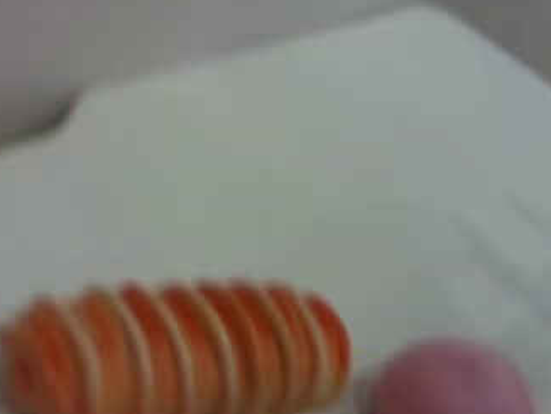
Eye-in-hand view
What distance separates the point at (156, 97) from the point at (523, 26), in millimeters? 604
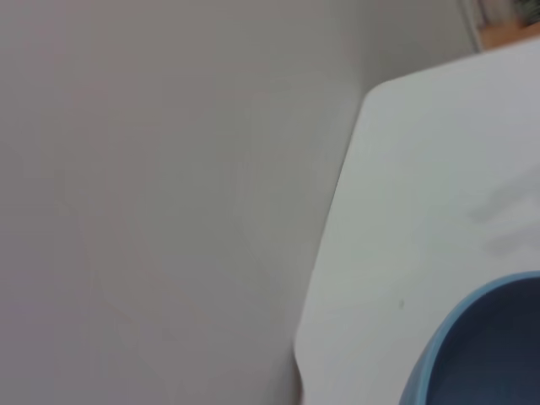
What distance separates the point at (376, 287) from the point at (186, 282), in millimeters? 182
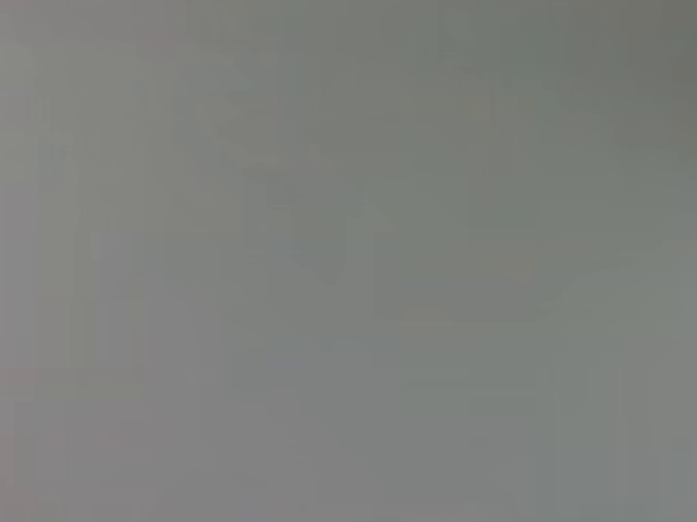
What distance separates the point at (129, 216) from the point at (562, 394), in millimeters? 231
